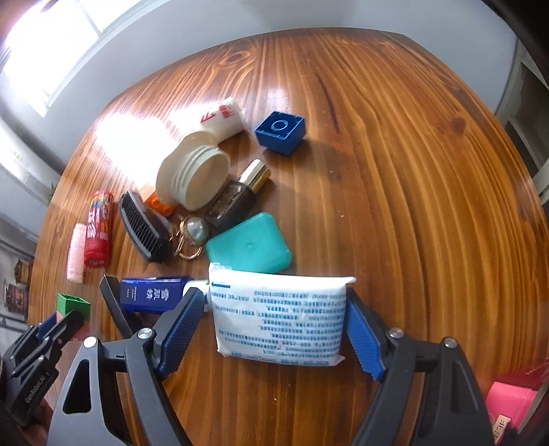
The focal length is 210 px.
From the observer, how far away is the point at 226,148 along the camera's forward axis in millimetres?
194

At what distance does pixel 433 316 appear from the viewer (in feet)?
0.334

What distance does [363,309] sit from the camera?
90mm

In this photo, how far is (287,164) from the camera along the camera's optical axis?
0.169 meters

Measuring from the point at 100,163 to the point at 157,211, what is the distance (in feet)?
0.884

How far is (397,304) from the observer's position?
0.368 ft

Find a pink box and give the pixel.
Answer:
(511, 401)

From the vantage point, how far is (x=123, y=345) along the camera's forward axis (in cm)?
6.3

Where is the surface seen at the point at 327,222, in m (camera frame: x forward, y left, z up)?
(0.143, -0.040, 0.008)

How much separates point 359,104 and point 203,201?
7.46 inches

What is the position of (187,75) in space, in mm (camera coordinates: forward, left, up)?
(323, 173, 330)

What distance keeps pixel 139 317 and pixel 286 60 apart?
0.394 metres

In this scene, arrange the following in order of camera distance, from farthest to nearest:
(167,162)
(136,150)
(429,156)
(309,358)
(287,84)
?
(136,150) > (287,84) > (429,156) > (167,162) > (309,358)

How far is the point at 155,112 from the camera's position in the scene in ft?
0.930

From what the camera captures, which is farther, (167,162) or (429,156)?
(429,156)

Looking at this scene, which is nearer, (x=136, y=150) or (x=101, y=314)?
(x=101, y=314)

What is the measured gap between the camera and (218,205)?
0.145 metres

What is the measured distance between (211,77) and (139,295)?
1.160 feet

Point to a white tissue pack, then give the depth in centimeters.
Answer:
[277, 322], 10.1 centimeters
